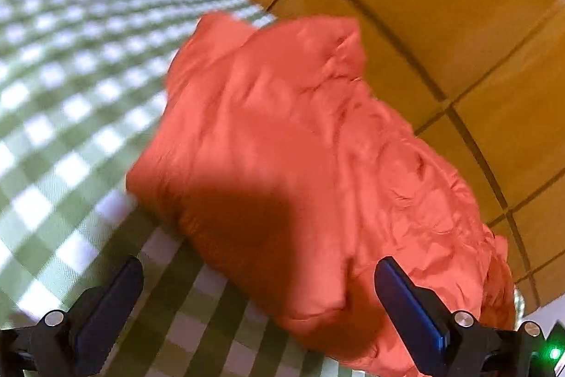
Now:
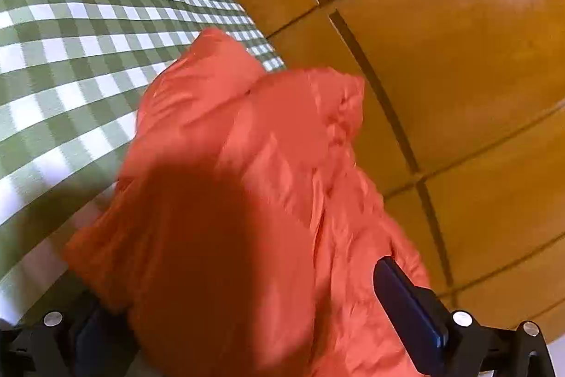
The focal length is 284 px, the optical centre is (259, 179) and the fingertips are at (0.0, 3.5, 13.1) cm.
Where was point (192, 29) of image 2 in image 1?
[196, 18]
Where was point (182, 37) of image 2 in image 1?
[188, 26]
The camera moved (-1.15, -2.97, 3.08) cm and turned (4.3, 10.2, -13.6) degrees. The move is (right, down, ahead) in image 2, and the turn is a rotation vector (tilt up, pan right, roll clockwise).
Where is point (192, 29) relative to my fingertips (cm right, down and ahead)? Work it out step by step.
Same point in image 1: (196, 18)
Lens distortion: too large to triangulate
Depth ≈ 26.5 cm
Right of the camera ≈ -7.0 cm
Down from the camera ≈ -15.9 cm
From the fingertips = (right, down, depth) − fingertips = (-7.0, -15.9, 26.5) − (0.0, 3.5, 13.1) = (-7.0, -19.4, 13.4) cm
Is that point where the fingertips would close? no
